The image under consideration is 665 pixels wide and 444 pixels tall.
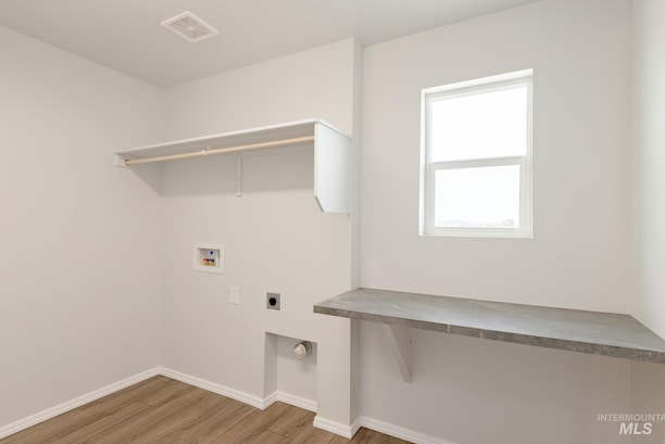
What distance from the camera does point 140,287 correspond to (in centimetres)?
288

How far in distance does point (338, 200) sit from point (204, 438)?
1.67 m

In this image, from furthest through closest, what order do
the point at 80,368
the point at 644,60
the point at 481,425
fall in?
the point at 80,368
the point at 481,425
the point at 644,60

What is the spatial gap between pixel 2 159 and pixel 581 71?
3314 mm

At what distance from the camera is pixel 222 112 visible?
8.86ft

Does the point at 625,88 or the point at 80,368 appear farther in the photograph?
the point at 80,368

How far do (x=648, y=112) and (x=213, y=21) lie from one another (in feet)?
7.24

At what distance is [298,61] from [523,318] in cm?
206

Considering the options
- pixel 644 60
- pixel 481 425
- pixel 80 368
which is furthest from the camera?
pixel 80 368

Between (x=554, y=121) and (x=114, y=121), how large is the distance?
3.03 m

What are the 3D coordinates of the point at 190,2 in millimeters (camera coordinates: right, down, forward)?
(-757, -1171, 1821)

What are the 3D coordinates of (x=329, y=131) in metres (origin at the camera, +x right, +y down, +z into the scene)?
(-0.02, -0.51, 1.93)

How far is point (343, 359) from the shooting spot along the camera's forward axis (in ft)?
7.06

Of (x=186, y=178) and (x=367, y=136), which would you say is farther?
(x=186, y=178)

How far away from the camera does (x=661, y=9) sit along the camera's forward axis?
1.32 metres

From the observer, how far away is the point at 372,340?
2195 millimetres

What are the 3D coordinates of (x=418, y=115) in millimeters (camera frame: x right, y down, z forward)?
(526, -649, 2089)

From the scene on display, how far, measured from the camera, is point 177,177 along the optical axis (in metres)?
2.94

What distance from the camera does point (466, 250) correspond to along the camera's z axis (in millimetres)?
1950

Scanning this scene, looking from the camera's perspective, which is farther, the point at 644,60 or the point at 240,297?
the point at 240,297

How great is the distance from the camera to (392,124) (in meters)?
2.16

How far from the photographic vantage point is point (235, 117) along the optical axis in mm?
2636

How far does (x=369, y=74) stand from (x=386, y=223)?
98 centimetres
